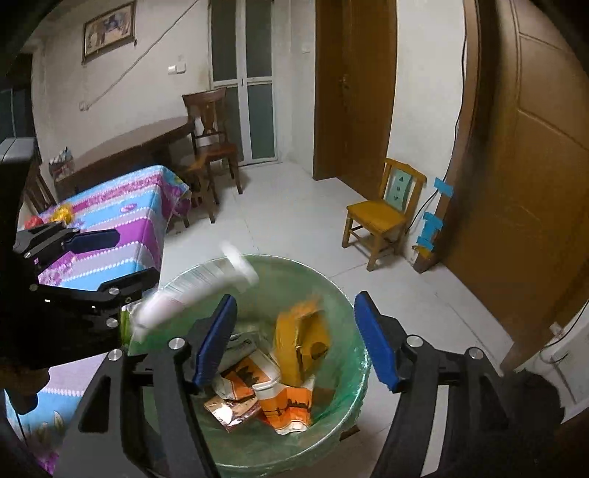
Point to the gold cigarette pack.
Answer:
(302, 342)

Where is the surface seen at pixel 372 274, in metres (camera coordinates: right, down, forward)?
(0.391, 0.160, 1.128)

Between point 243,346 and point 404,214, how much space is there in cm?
108.5

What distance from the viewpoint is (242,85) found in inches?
69.75

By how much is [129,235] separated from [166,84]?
2025 millimetres

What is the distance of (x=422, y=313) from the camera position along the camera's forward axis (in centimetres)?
92.3

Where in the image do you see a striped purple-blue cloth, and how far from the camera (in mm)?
[122, 217], 340 mm

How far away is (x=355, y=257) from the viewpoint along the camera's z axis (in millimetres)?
1231

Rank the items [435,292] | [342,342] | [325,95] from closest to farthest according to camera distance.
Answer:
[342,342] → [435,292] → [325,95]

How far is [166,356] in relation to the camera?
64mm

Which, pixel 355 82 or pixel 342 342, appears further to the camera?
pixel 355 82

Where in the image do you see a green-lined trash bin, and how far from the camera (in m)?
(339, 297), 0.221 m

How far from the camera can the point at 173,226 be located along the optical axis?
1.480 m

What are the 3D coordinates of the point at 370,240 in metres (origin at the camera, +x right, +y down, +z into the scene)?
(0.430, -0.021, 1.278)

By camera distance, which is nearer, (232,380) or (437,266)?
(232,380)

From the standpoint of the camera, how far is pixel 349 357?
0.629 ft

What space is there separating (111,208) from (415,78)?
4.092ft

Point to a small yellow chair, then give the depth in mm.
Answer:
(387,213), 1098 mm

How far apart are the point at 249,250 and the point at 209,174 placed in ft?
2.412

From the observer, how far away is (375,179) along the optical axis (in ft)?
5.073

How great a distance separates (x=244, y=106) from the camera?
6.304 ft
